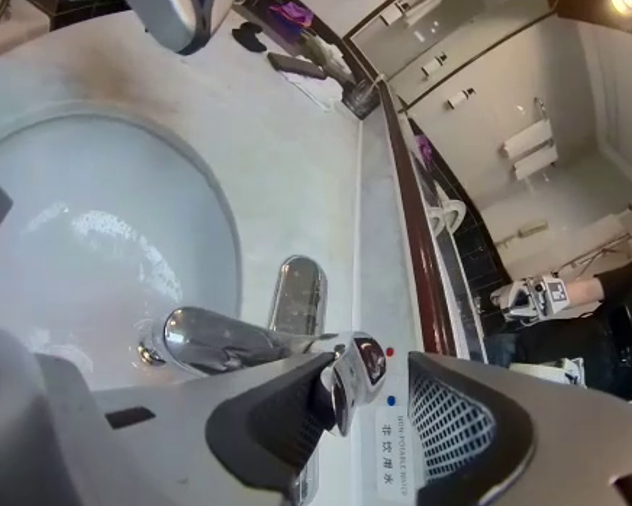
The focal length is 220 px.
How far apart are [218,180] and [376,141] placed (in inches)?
16.02

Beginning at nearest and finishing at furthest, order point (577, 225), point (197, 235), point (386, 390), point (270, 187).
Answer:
point (386, 390), point (197, 235), point (270, 187), point (577, 225)

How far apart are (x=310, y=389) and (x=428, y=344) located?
0.14 meters

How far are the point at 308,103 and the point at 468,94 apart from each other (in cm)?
103.9

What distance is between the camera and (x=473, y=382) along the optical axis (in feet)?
0.19

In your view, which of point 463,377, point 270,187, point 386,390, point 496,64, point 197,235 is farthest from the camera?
point 496,64

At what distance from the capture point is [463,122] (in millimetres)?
955

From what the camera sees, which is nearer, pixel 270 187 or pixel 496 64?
pixel 270 187

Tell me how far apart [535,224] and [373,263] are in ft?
5.27

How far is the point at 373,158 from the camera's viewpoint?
465mm

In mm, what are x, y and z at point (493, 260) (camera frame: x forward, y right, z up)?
(1263, 1280, -76)

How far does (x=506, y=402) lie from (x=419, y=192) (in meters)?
0.31

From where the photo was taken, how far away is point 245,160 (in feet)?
0.96

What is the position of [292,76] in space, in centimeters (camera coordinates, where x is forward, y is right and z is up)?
(44.8, -8.0, 42.2)

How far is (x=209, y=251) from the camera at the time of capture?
0.24 meters

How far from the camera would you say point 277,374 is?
3.27 inches

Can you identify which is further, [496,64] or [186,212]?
[496,64]

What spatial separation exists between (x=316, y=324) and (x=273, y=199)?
0.558 feet

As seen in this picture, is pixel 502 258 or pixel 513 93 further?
pixel 502 258

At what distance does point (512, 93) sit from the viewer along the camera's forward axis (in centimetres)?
71.2

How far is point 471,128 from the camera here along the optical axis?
96.1 cm

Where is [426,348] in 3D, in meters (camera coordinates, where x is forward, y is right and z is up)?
(0.186, 0.103, -0.096)

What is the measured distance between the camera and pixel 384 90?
0.60 metres
